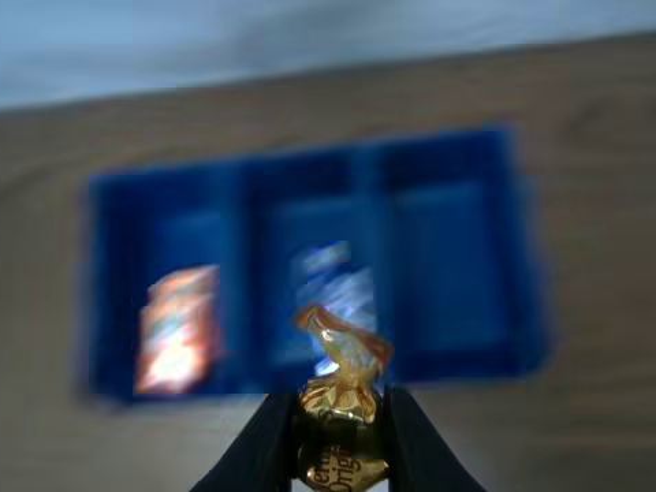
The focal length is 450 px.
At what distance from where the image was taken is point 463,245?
1.192 ft

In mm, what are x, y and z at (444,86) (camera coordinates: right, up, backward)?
(108, 146, -407)

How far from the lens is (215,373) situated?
33.1 centimetres

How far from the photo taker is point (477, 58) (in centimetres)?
40.9

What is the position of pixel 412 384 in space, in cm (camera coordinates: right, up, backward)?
(5.9, -9.8, -31.1)

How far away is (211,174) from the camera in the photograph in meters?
0.339

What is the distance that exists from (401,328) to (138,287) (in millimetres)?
204

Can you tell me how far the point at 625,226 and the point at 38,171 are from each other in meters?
0.527

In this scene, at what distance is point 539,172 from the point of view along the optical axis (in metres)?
0.374

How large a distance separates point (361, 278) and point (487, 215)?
11.8 centimetres

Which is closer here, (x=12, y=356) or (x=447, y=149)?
(x=447, y=149)

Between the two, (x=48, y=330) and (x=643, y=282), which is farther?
(x=48, y=330)

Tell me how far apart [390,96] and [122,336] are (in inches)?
11.87

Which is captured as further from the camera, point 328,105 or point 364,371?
point 328,105

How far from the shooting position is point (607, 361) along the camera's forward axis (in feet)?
1.076

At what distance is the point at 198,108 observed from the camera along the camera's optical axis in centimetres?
43.2

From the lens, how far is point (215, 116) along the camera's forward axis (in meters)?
0.427

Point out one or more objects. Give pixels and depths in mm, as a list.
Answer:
- tray (462,246): 363 mm
- gold-wrapped candy (340,383): 88 mm
